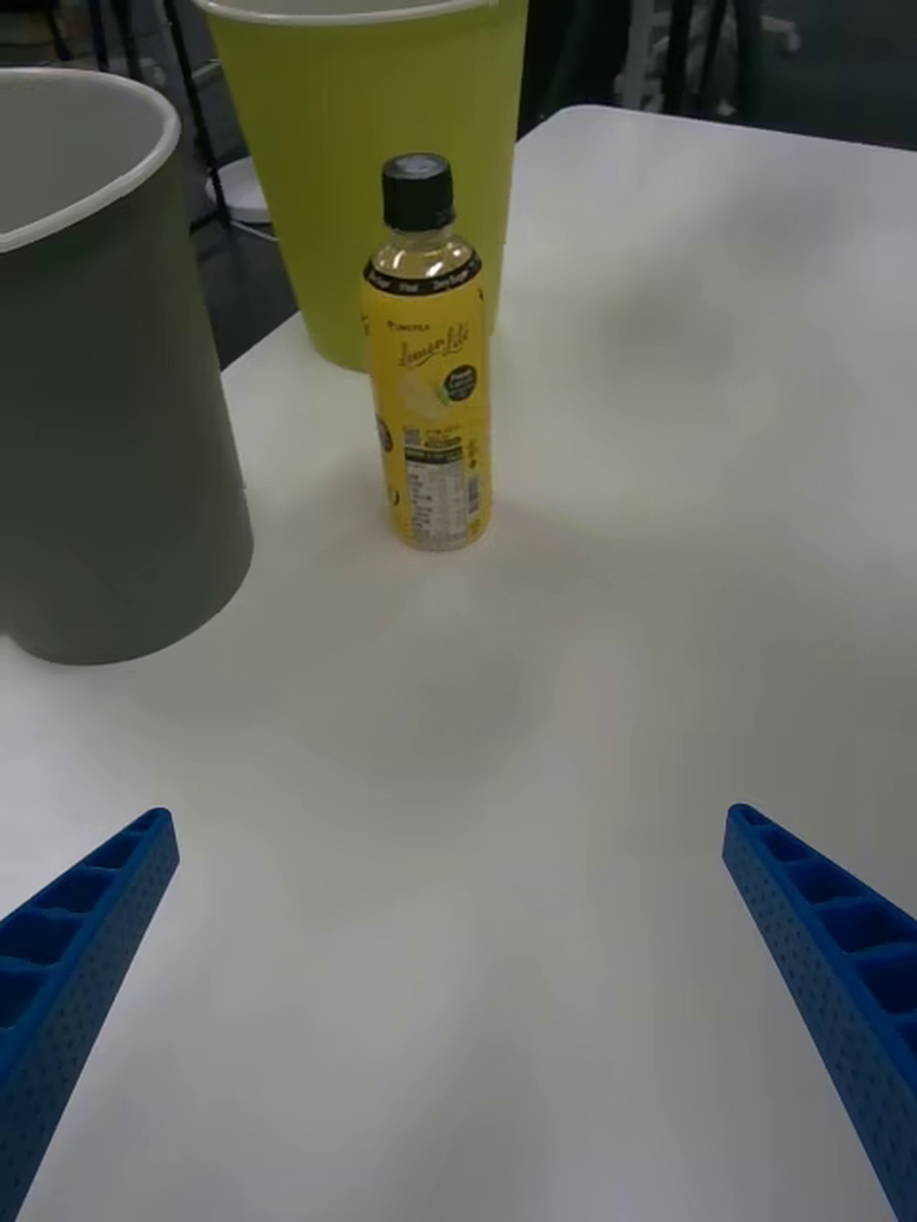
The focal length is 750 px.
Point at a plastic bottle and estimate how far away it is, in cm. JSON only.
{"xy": [430, 365], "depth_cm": 35.2}
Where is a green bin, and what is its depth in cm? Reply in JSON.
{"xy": [365, 170], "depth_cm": 44.8}
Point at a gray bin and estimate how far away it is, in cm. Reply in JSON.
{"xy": [94, 384], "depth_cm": 29.3}
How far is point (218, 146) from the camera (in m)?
2.646
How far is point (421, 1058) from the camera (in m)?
0.287
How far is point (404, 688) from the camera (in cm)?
39.4
